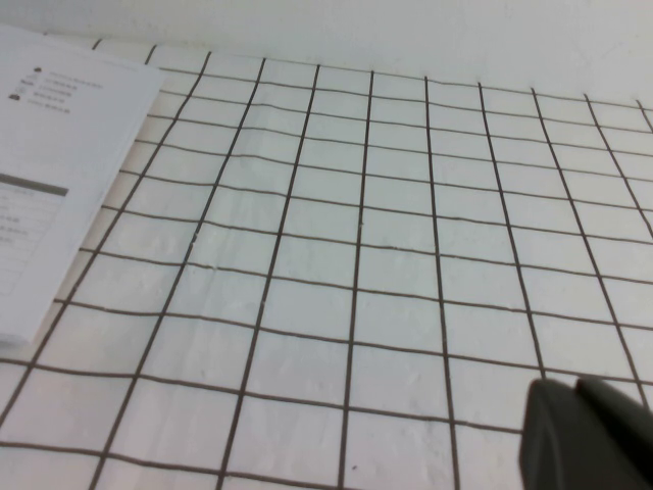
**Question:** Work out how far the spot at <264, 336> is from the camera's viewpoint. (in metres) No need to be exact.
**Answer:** 0.31 metres

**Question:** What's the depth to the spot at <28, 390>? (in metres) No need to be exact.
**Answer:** 0.28 metres

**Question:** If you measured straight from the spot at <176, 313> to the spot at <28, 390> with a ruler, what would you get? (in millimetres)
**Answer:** 76 millimetres

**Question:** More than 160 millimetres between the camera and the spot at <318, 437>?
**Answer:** yes

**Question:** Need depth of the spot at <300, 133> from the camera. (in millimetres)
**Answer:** 472 millimetres

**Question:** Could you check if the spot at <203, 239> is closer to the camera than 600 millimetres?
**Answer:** yes

